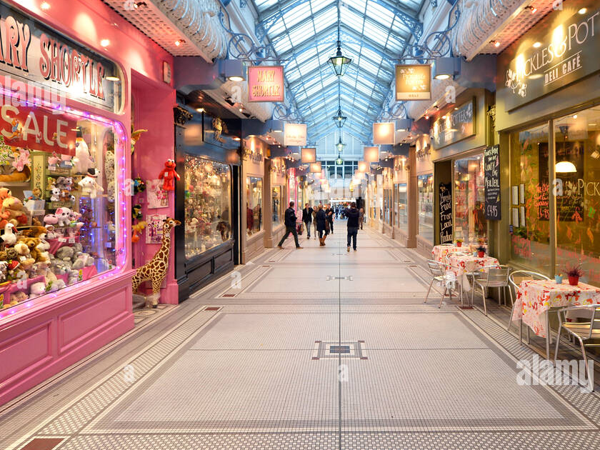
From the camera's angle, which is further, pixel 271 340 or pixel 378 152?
pixel 378 152

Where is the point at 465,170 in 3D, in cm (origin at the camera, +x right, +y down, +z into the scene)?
(367, -121, 1002)

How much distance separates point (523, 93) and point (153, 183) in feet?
18.0

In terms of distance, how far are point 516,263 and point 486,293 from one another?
1.07 meters

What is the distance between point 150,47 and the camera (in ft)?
21.9

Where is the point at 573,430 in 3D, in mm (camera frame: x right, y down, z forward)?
(1925, 1442, 3122)

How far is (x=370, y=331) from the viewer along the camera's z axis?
5704 millimetres

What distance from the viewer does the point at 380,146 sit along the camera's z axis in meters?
20.1

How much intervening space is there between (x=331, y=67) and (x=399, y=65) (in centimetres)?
1208

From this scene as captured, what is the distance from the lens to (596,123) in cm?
475

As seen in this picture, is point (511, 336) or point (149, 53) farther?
point (149, 53)

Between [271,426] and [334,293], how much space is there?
4.69 meters

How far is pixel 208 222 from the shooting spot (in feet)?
32.2

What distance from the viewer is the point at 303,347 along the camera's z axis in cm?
519

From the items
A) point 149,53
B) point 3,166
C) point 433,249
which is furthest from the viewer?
point 433,249

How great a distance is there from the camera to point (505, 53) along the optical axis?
260 inches

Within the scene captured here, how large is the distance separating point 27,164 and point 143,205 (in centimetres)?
288

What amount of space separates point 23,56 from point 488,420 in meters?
4.82

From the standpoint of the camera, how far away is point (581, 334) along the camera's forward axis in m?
3.93

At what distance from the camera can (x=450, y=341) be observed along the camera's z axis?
5217mm

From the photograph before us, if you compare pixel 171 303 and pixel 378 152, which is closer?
pixel 171 303

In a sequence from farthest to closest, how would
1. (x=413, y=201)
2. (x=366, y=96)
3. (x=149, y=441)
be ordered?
1. (x=366, y=96)
2. (x=413, y=201)
3. (x=149, y=441)

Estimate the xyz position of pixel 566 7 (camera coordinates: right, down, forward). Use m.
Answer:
(2.92, -2.37, 4.84)
